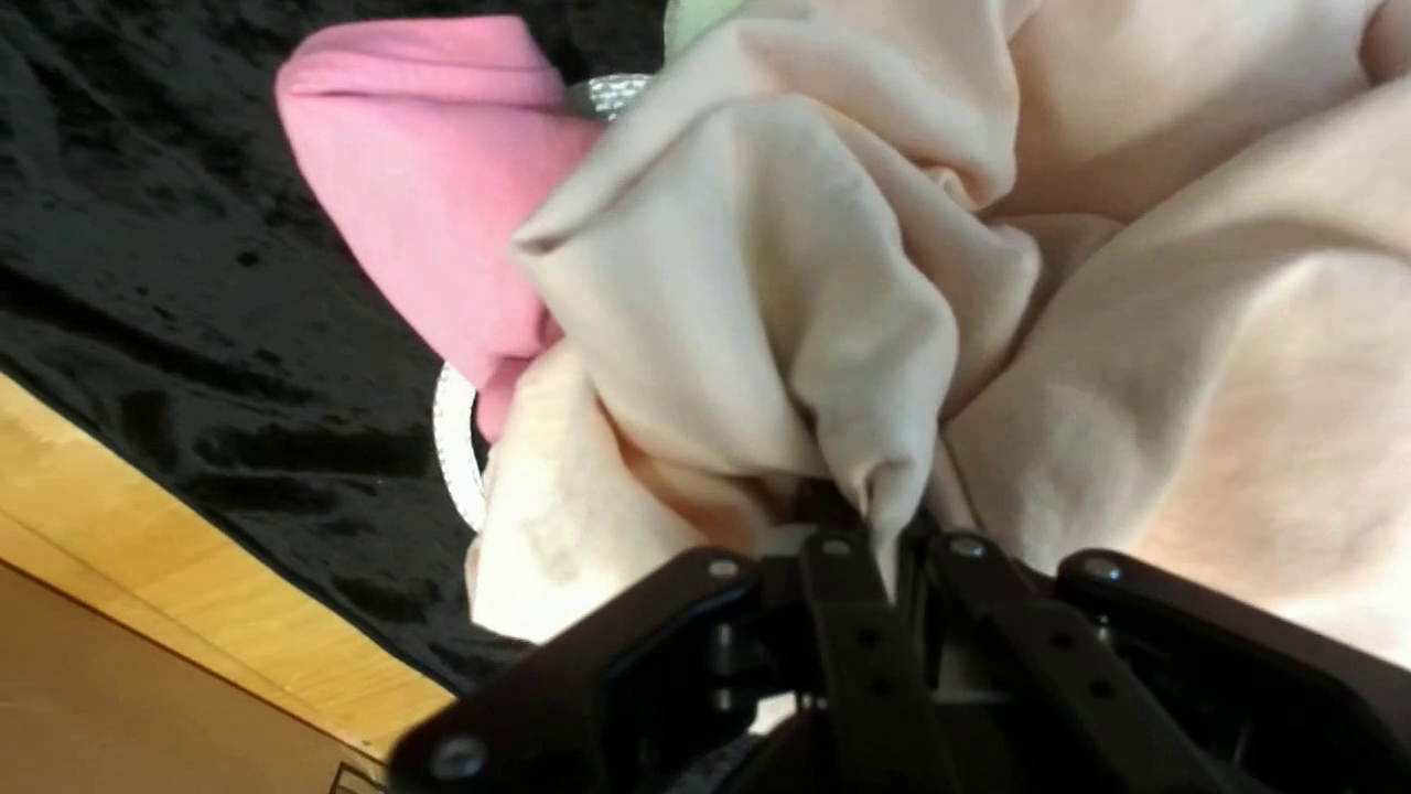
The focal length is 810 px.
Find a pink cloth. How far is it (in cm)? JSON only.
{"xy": [438, 139], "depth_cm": 18.4}
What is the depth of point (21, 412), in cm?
32.8
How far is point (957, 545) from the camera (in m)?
0.128
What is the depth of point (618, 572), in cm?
16.2
